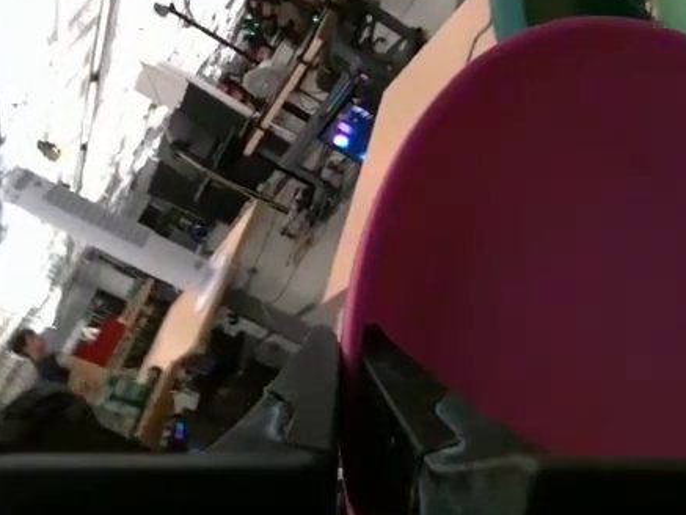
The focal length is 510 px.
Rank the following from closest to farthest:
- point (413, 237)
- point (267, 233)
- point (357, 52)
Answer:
point (413, 237)
point (357, 52)
point (267, 233)

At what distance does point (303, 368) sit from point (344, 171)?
4.01 m

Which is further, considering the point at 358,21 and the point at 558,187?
the point at 358,21

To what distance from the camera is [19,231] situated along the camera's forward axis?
4.40 metres

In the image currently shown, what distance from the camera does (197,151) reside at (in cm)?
370.5

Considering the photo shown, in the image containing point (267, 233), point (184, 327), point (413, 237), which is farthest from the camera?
point (267, 233)

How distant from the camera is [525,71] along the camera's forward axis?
0.424ft

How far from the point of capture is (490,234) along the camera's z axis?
5.38 inches

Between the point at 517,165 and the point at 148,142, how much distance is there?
4.98 meters

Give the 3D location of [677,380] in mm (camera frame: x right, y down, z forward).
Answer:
(94, 35, 153)

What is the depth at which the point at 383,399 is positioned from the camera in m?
0.07

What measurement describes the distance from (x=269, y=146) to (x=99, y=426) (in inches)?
129.17

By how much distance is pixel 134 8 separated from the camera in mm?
4024

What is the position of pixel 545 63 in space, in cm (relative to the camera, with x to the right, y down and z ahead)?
(5.0, -4.8, 13.1)

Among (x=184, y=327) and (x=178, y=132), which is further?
(x=178, y=132)

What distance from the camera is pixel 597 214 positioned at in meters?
0.15

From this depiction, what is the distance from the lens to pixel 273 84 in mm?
3314

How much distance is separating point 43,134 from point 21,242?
1.01 meters

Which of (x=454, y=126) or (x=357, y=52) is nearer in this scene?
(x=454, y=126)

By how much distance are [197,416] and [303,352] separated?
2.85 metres

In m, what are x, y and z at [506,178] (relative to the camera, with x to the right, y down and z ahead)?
(0.042, -0.020, 0.136)

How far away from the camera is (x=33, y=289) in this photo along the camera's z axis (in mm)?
4477

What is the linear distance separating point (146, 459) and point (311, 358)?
0.169ft
